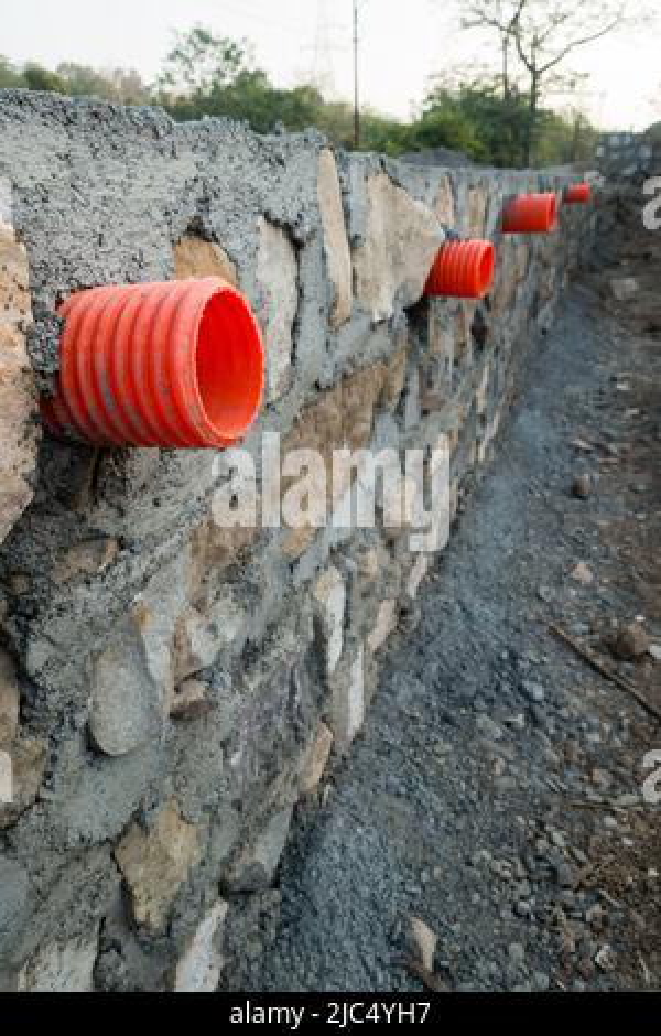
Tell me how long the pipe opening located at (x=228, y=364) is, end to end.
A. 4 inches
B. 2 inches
A
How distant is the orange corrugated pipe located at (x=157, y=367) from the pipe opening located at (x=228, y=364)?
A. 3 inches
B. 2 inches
A
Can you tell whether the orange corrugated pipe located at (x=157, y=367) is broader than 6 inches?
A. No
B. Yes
A
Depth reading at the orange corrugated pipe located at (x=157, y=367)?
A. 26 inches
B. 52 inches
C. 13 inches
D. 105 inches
A
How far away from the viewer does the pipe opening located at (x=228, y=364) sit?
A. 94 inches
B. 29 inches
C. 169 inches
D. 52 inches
B
